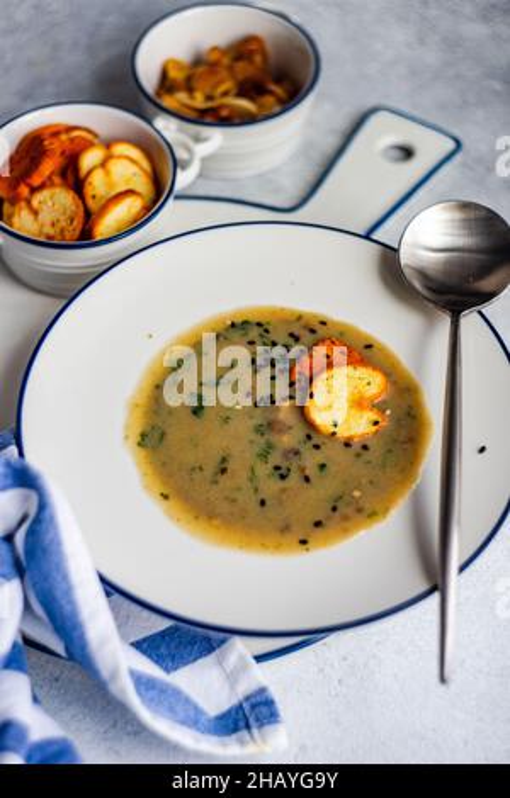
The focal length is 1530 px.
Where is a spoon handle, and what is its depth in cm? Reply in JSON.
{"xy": [449, 496], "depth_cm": 60.1}
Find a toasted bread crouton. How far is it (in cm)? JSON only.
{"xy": [347, 401], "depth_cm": 65.1}
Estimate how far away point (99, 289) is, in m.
0.692
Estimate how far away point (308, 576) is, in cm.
60.1
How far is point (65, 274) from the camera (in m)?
0.706
